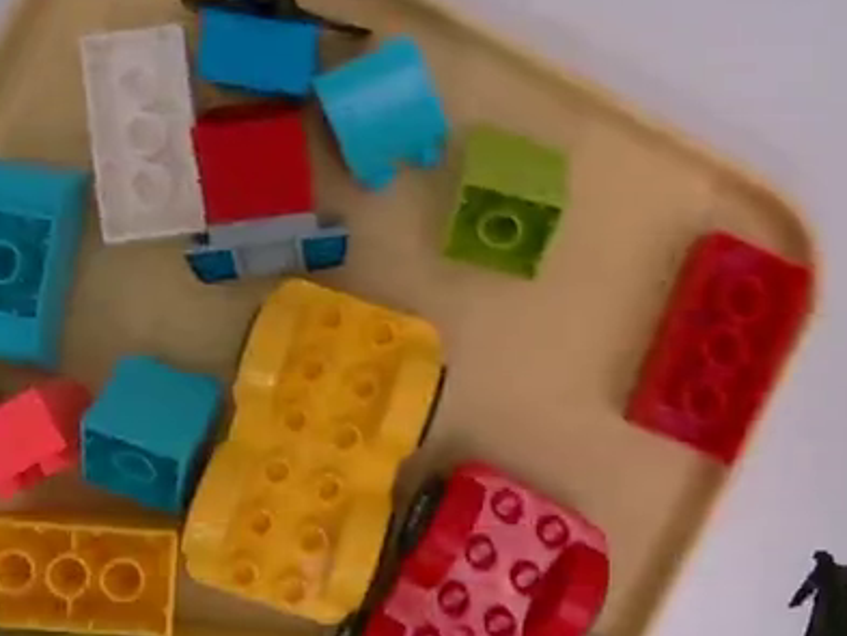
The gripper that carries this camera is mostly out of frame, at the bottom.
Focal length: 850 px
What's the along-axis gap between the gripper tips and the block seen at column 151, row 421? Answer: 13.6 centimetres.
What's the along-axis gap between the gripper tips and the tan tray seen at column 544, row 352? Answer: 17.1 centimetres.
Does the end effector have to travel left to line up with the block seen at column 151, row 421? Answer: Yep.
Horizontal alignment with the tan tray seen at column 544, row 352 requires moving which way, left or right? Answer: Right.
